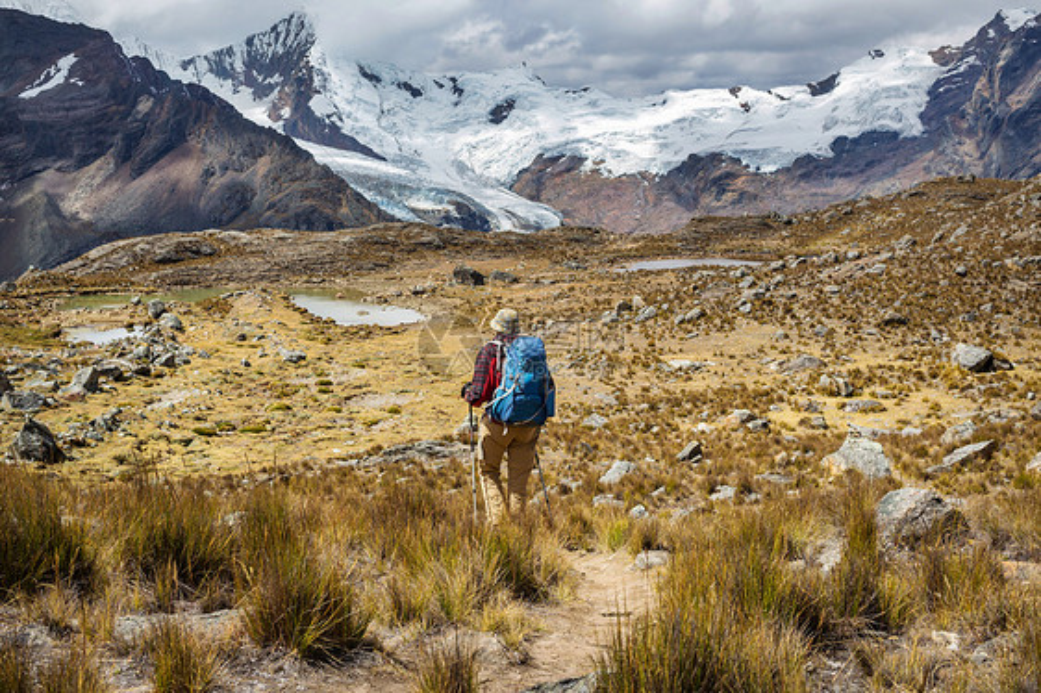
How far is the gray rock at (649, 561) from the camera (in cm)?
607.0
